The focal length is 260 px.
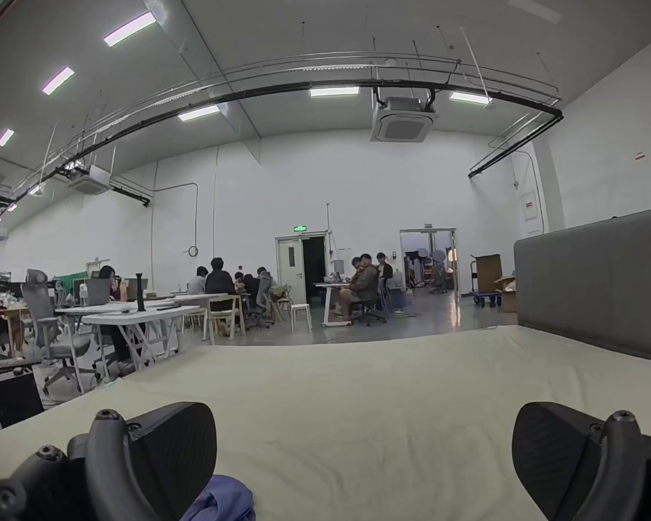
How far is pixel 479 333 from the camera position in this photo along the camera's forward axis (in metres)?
1.219

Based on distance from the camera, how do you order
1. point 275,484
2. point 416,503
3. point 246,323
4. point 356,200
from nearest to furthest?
point 416,503 < point 275,484 < point 246,323 < point 356,200

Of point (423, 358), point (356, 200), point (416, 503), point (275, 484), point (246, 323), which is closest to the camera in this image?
point (416, 503)

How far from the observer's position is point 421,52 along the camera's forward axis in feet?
13.325

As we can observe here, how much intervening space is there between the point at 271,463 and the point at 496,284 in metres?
5.409

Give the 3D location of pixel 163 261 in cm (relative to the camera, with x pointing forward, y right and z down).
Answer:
(758.0, -523.3, -3.1)

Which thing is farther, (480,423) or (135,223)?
(135,223)

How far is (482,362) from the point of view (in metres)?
0.813

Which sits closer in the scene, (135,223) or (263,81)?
(263,81)

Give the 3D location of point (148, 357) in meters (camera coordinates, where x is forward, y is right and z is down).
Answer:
(1.097, -0.910, 0.467)

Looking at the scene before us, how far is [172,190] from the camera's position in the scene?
7.767 meters

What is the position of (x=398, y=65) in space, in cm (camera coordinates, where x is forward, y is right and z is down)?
(445.6, 138.6, -416.8)

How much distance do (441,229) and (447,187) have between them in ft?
4.462

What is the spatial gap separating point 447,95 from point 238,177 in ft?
20.939

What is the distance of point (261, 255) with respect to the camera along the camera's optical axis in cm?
742.5

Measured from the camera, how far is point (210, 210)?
761.8cm

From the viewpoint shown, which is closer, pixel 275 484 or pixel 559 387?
pixel 275 484

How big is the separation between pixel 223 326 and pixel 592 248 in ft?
15.340

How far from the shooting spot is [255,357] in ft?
4.008

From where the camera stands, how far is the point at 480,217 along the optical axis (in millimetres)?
7038

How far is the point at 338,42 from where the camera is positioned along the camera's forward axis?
3.987 meters

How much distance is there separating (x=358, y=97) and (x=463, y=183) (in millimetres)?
4059

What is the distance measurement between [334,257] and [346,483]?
22.874 ft
